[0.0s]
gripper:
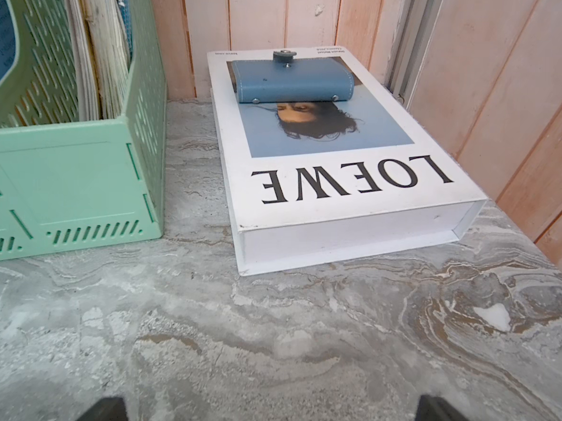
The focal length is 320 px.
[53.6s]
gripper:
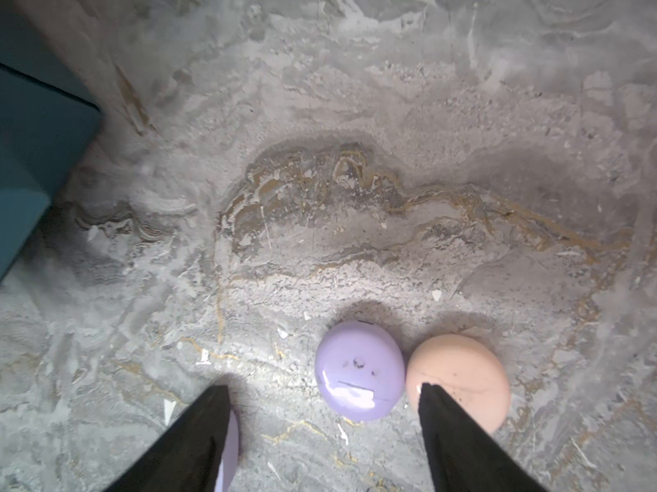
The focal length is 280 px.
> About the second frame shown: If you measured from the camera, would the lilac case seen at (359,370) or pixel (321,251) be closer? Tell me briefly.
The lilac case seen at (359,370), I think.
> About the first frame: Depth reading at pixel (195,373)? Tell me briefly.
172 mm from the camera.
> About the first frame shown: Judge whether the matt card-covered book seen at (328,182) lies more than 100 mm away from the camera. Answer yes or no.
Yes
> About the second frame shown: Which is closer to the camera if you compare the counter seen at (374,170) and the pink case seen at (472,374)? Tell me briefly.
The pink case.
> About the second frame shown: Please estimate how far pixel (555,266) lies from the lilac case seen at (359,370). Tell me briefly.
That's roughly 113 mm.
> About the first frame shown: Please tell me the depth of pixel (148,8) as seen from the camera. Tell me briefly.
It's roughly 323 mm from the lens.
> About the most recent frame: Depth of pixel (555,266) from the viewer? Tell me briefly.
The depth is 143 mm.
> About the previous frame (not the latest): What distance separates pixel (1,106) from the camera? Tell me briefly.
The camera is 199 mm from pixel (1,106).
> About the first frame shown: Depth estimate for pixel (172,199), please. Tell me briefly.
I'd say 267 mm.
